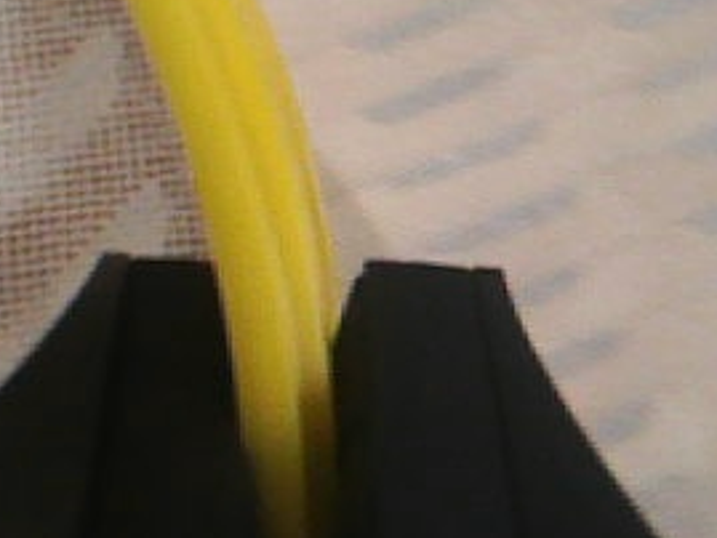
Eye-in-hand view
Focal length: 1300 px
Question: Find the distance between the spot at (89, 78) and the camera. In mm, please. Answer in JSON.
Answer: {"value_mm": 139}

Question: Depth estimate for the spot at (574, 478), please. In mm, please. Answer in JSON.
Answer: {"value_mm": 91}

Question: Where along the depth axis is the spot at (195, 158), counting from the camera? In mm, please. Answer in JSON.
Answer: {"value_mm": 98}

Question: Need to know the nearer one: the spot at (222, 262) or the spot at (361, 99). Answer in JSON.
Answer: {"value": "spot at (222, 262)"}

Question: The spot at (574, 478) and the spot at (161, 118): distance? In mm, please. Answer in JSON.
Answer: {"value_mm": 66}

